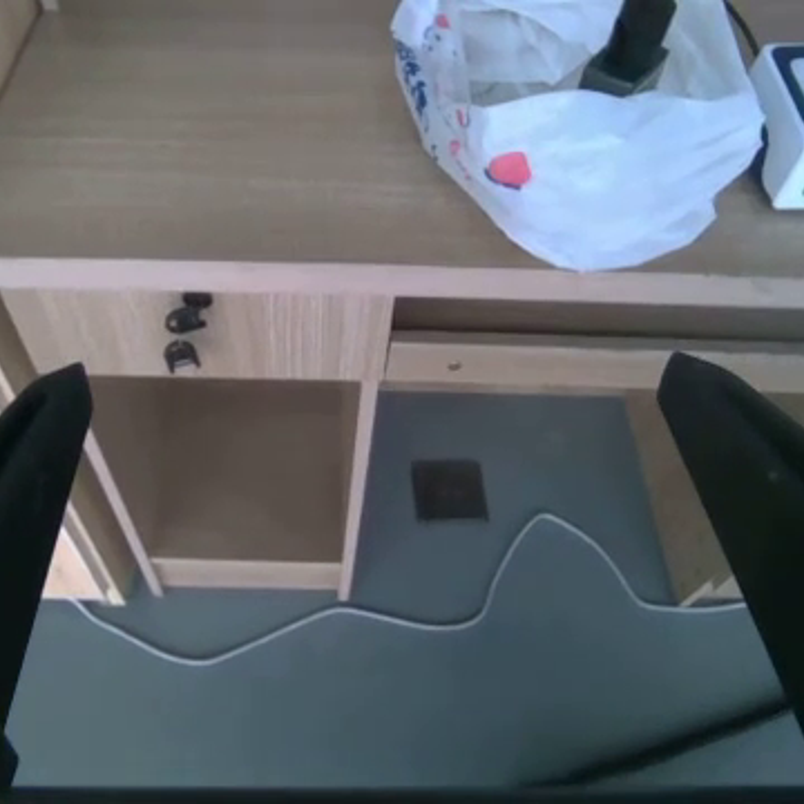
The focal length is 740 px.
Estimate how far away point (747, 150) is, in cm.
46.3
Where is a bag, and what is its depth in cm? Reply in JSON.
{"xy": [595, 170], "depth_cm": 41.0}
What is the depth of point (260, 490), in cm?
97.7
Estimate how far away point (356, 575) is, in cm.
104.9
